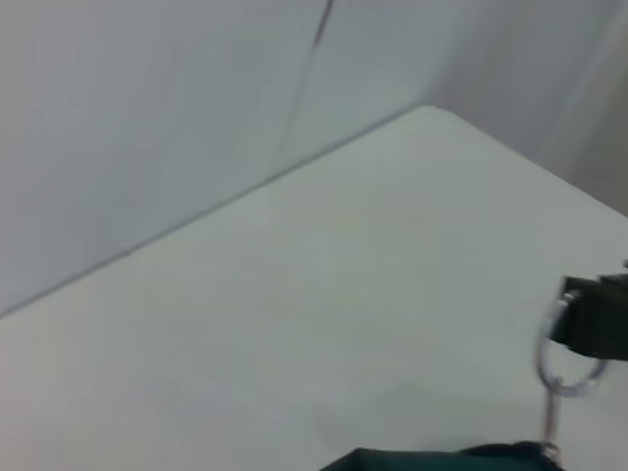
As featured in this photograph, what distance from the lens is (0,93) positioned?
38.4cm

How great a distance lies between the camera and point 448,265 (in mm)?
632

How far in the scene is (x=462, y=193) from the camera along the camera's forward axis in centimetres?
71.2

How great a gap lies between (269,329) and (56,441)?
0.14m

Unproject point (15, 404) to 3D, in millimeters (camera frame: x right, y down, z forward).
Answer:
(-133, 76, 434)

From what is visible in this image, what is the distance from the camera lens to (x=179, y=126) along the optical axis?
507mm

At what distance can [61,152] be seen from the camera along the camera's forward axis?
43.9cm

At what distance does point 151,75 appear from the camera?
459mm

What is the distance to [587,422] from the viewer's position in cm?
54.9

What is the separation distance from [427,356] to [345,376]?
0.06 m

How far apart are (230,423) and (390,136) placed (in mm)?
340

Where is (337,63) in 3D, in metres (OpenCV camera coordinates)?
(0.015, -0.108, 0.615)

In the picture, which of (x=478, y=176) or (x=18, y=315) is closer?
(x=18, y=315)

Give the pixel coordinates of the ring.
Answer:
(564, 369)

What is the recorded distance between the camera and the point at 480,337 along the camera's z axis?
0.58 m

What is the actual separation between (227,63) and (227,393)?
0.17 meters

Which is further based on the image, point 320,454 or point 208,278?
point 208,278

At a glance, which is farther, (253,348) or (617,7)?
(617,7)
